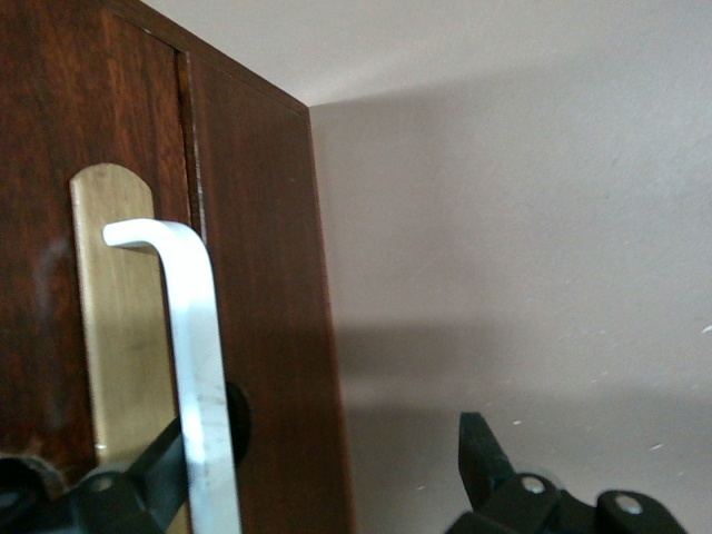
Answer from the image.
point (183, 100) camera range: 0.182 m
the brass-coloured plate at (117, 335) camera range: 0.140 m
point (665, 227) camera range: 0.209 m
the drawer at (68, 168) camera range: 0.134 m
point (587, 190) camera range: 0.222 m
